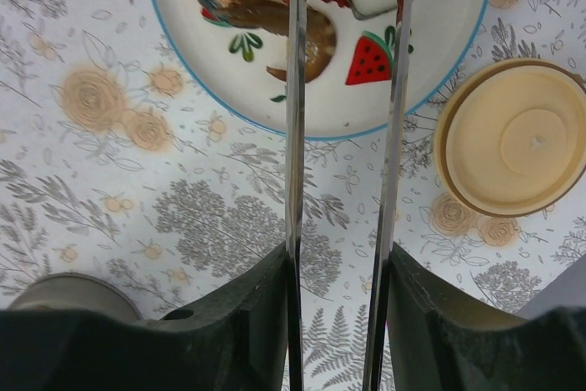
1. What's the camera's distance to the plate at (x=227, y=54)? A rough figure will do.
9in
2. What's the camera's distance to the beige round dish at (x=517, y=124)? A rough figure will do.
10in
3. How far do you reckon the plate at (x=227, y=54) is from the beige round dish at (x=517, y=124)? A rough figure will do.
8in
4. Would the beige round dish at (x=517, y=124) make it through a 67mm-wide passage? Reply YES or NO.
NO
